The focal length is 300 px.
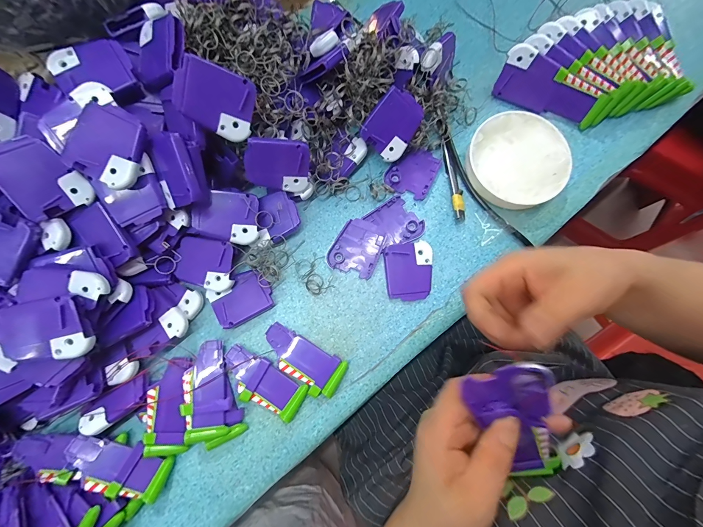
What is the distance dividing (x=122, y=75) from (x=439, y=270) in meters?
0.350

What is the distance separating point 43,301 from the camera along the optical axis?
0.247 m

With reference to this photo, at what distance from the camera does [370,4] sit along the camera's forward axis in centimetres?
38.9

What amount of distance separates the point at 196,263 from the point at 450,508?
0.984 ft

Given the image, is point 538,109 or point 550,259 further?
point 538,109

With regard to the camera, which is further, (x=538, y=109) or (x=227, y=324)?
(x=538, y=109)

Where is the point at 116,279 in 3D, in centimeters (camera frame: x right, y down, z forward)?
(-21.6, 1.5, 27.6)

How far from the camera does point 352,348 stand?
31.4 centimetres

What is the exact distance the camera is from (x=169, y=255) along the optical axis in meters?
0.306

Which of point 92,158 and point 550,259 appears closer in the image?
point 550,259

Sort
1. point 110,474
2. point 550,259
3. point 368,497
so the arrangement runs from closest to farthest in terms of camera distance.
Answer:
point 550,259
point 110,474
point 368,497

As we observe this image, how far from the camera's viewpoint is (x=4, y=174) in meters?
0.235

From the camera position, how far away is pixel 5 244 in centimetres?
24.7

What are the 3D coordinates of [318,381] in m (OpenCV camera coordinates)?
(-0.033, 0.119, 0.300)

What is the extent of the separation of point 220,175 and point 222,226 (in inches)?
2.30

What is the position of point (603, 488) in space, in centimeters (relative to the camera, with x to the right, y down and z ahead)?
(15.9, 14.2, 18.8)

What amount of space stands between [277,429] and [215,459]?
2.59 inches

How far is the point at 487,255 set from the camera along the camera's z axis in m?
0.328

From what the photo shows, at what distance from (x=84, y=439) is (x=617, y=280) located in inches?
18.26

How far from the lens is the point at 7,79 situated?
255 mm

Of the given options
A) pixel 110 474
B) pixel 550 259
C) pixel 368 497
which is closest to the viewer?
pixel 550 259

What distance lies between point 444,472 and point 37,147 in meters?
0.395

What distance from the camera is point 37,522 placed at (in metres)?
0.259
